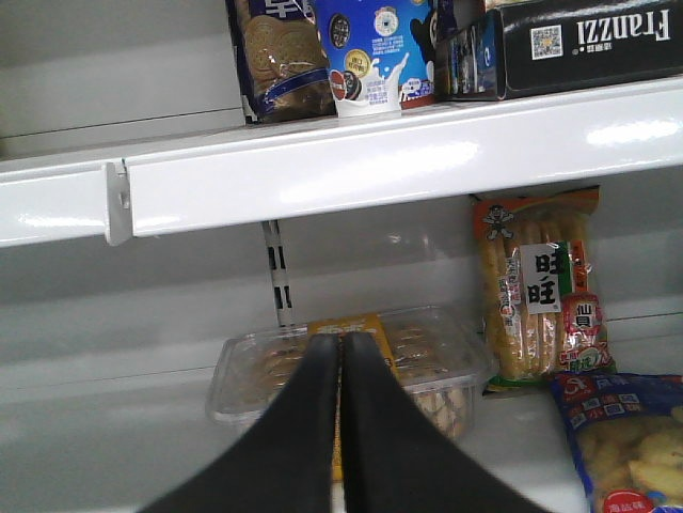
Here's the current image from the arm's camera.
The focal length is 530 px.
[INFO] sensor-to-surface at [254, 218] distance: 0.20 m
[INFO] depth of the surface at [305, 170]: 0.20 m
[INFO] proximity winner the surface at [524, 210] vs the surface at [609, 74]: the surface at [609, 74]
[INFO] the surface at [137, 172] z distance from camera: 0.20 m
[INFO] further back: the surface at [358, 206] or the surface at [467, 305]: the surface at [467, 305]
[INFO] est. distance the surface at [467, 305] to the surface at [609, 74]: 0.42 m
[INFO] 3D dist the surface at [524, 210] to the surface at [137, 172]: 0.43 m
